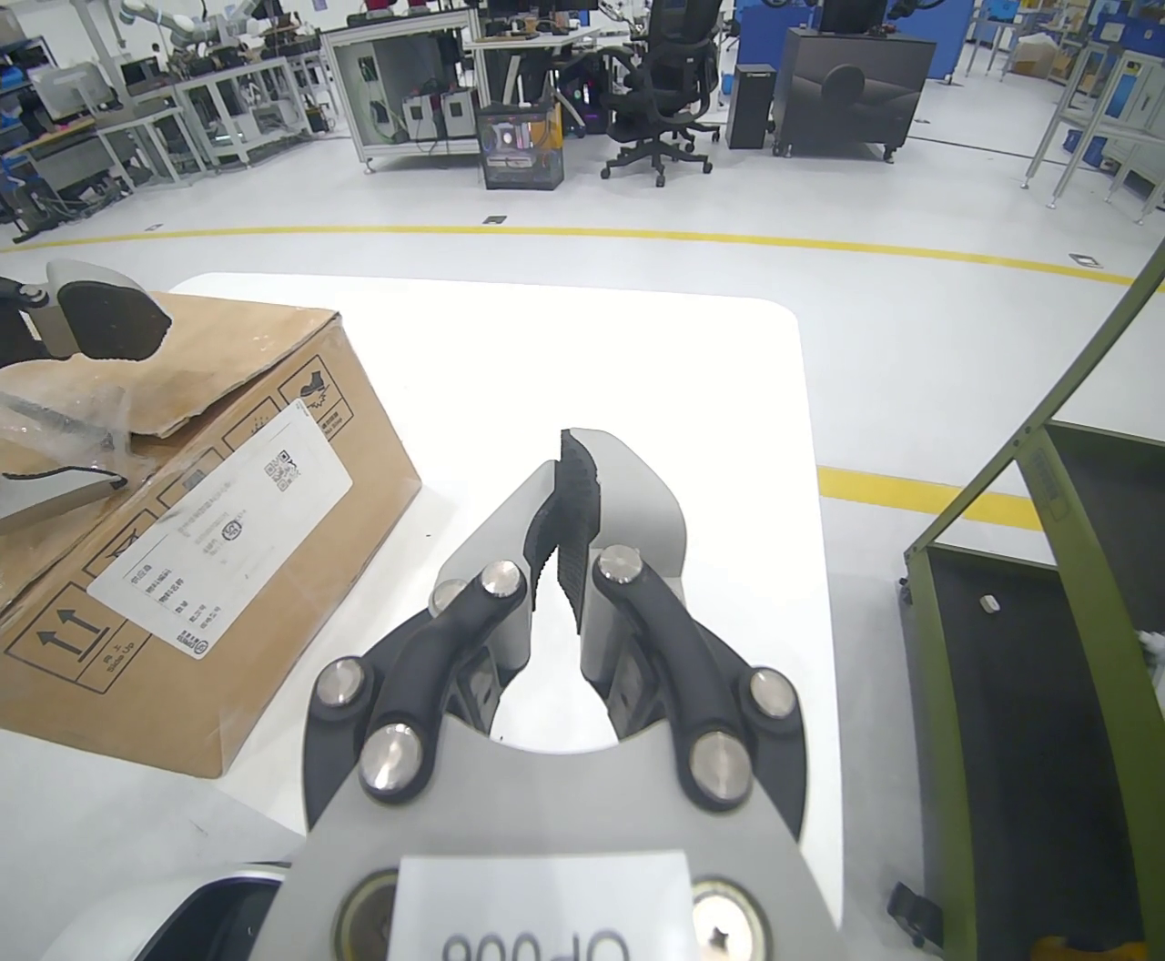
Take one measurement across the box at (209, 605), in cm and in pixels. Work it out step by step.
Physical size: about 30.0 cm
Opposite edges: (209, 298), (209, 776)
Size in the image = 776 - 298 = 478 px
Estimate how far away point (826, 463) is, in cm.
116.0
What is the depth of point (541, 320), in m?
0.538
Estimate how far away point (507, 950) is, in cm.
4.5
